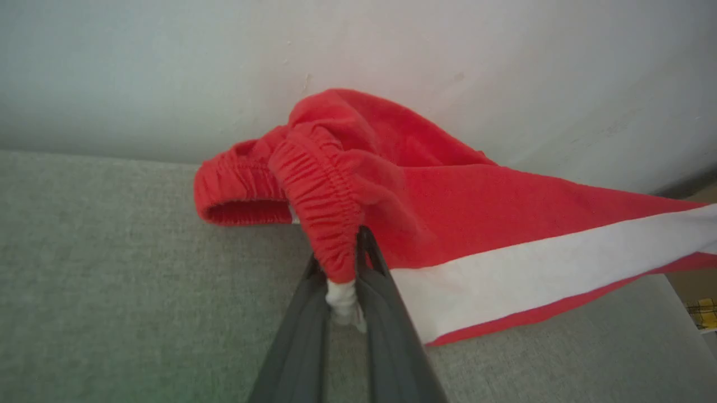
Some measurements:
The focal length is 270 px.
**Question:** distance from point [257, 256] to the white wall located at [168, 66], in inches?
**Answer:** 6.5 in

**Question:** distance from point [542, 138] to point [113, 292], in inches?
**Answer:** 18.2 in

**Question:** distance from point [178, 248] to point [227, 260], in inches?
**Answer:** 0.7 in

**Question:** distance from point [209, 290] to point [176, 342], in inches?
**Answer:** 0.8 in

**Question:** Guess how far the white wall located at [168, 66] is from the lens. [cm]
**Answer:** 18.6 cm

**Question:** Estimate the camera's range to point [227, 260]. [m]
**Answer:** 0.112 m

